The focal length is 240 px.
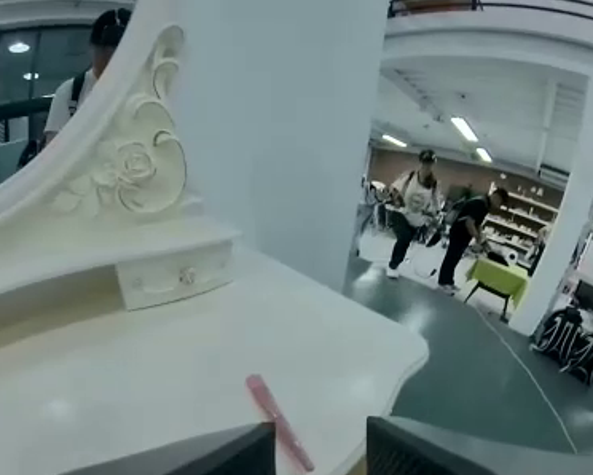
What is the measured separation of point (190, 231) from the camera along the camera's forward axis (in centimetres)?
36.2

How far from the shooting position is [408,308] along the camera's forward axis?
76.42 inches

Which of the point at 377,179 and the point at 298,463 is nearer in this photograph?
the point at 298,463

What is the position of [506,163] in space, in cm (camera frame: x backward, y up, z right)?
(-403.8, 179.5, 418.3)

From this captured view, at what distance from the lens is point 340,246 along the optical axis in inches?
32.87

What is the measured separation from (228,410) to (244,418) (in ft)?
0.05

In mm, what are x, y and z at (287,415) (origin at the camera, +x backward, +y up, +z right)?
(-166, -147, -10)

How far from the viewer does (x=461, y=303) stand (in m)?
2.13

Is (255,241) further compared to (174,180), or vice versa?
(255,241)

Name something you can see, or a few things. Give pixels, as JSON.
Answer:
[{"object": "pink stick", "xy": [278, 421]}]

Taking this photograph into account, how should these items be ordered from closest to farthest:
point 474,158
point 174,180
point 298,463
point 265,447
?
point 265,447
point 298,463
point 174,180
point 474,158

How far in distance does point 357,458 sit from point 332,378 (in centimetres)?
8.4

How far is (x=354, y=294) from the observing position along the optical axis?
2161 millimetres

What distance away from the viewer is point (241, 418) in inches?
6.29

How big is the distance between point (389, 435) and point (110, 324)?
348 mm

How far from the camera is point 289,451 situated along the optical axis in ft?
0.44

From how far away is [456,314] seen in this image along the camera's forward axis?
1868 mm

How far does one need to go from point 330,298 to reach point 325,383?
0.18m
